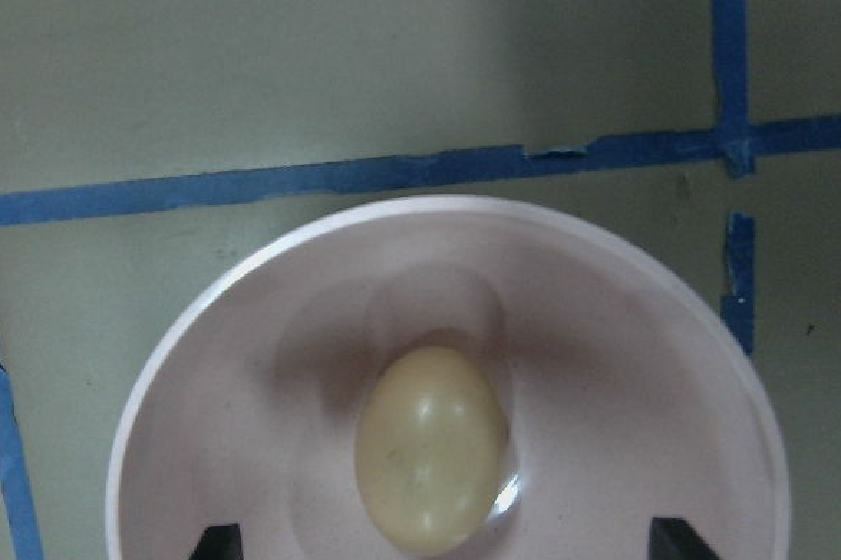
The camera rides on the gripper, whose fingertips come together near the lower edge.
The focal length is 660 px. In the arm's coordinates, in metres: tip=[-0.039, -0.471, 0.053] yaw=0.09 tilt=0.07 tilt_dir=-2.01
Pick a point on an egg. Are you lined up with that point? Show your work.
Egg: at (434, 428)
Going straight down, the gripper lands at: (437, 504)
Offset right in the picture ≈ 0.000 m
Offset up in the picture ≈ 0.020 m
Picture right, in the arm's axes = (cos(yaw), sin(yaw)) = (cos(0.09), sin(0.09)) = (0.996, 0.090)
Picture up, in the arm's axes = (-sin(yaw), cos(yaw)) = (-0.090, 0.996)
Move = offset right × picture right + offset up × picture up = 0.000 × (0.996, 0.090) + 0.020 × (-0.090, 0.996) = (-0.002, 0.020) m
New position = tip + move = (-0.039, -0.471) + (-0.002, 0.020) = (-0.041, -0.451) m
Length of the move = √((-0.002)² + 0.020²) = 0.02010 m
Lined up (within 0.02 m)? 0.02010 ≥ 0.02, so no
